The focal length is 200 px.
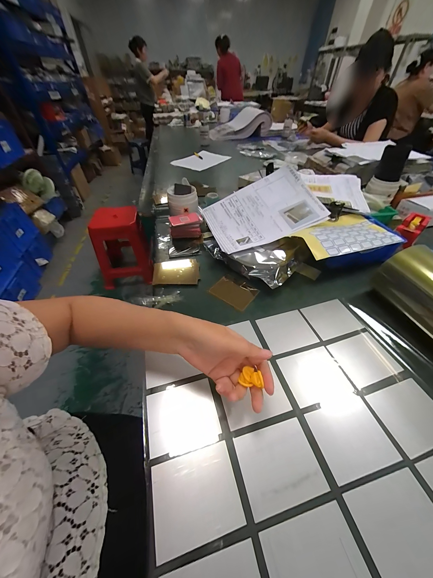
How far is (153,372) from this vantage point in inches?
13.34

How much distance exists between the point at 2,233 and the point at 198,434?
173.2 cm

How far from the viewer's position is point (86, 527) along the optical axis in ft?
0.90

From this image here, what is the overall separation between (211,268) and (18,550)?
48.1cm

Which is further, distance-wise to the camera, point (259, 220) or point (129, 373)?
point (129, 373)

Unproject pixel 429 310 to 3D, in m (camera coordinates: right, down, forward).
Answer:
(0.413, 0.042, 0.391)

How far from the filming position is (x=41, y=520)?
0.622 ft

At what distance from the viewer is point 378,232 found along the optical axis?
0.51 metres

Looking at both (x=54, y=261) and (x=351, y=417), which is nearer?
(x=351, y=417)

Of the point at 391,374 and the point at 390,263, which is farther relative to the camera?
the point at 390,263

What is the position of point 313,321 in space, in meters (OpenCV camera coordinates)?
(0.200, 0.067, 0.414)

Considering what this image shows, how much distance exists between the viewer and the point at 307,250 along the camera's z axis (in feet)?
1.73

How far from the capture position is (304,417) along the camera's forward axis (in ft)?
0.98

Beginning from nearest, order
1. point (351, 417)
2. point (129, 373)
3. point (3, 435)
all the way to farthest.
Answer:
point (3, 435)
point (351, 417)
point (129, 373)

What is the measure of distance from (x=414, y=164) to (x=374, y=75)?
697 mm

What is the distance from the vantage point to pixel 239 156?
1.17m

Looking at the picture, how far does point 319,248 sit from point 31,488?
1.815 feet

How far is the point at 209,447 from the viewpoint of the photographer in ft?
0.90

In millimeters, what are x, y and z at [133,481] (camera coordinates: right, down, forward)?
(-135, 314, 328)

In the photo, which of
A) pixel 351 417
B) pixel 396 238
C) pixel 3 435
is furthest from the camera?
pixel 396 238

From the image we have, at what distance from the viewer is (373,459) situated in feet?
0.87

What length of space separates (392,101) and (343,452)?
1636mm

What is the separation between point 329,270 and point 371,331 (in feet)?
0.58
